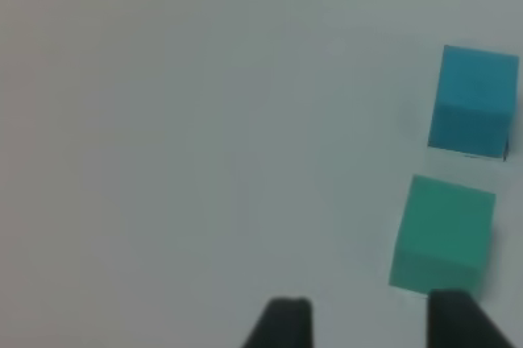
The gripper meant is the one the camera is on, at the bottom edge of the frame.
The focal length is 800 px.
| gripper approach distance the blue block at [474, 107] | 26.1 cm. |
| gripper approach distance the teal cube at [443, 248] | 19.7 cm. |
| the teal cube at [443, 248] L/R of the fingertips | Right. |
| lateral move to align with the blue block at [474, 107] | Right 7.3 cm. |
